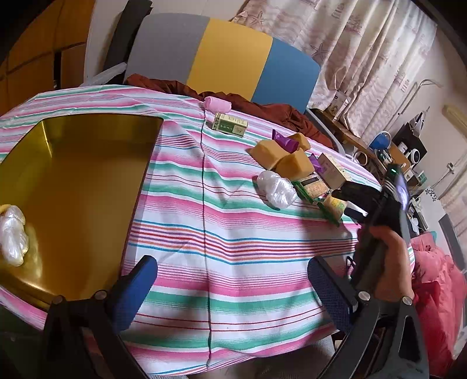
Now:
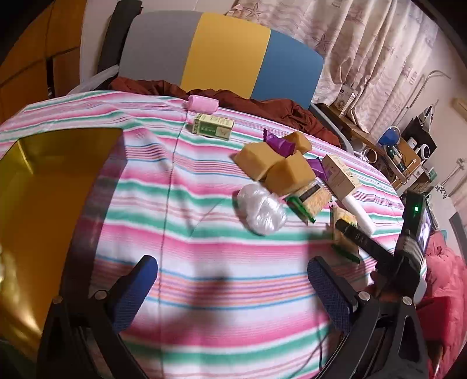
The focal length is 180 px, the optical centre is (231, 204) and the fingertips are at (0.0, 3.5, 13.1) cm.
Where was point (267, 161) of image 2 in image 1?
[277, 154]
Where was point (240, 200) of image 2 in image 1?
[260, 182]
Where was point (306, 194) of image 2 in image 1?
[307, 182]
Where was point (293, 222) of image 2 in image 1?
[298, 203]
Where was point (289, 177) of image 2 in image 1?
[296, 167]
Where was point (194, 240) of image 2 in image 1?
[227, 210]
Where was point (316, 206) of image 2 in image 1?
[315, 193]
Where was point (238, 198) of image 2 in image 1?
[257, 181]
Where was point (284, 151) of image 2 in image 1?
[290, 148]
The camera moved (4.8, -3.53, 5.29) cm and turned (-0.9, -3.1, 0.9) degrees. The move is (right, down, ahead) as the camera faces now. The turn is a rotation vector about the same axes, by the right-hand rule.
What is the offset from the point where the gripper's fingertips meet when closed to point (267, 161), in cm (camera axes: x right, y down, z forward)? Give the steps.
Same point in image 1: (277, 154)
Lens distortion: too large to triangulate
Depth ≈ 26.2 cm
Right of the camera ≈ 5.4 cm
Down from the camera ≈ -6.5 cm
From the fingertips = (right, down, depth) − fingertips = (5.4, -6.5, 26.2) − (0.0, 3.5, 13.1) = (5.4, -10.0, 13.1) cm
Between the fingers? no
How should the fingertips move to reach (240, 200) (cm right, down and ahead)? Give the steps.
Same point in image 1: (260, 182)
Lens distortion: small
Without the rotation = (260, 182) rotated by (0.9, 3.1, -0.9) degrees = (270, 178)
Disparity in x = 270 − 240 = 30 px
Pixels from centre = 270 − 231 = 39 px
Depth = (focal length × move right − pixels from centre × move ahead) ÷ disparity = (180 × 4.8 − 39 × 5.29) ÷ 30 = (864 − 206.31) ÷ 30 = 657.69 ÷ 30 = 21.9 cm
Right of the camera = (x − centre x) × depth ÷ focal length = (240 − 231) × 21.9 ÷ 180 = 1.1 cm
Down from the camera = (y − centre y) × depth ÷ focal length = (200 − 204) × 21.9 ÷ 180 = -0.5 cm
From the fingertips = (right, down, depth) − fingertips = (1.1, -0.5, 21.9) − (0.0, 3.5, 13.1) = (1.1, -4.0, 8.8) cm
Between the fingers? no
